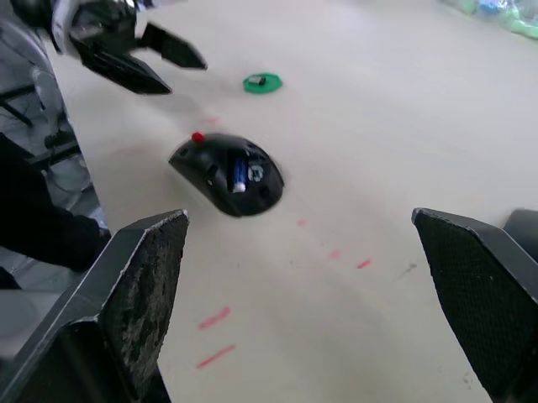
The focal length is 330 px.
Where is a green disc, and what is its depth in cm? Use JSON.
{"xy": [262, 83], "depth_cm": 39.6}
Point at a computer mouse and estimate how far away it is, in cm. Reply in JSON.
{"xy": [229, 168], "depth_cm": 25.3}
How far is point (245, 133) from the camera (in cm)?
33.1
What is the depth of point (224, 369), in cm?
17.2
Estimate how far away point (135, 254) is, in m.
0.07
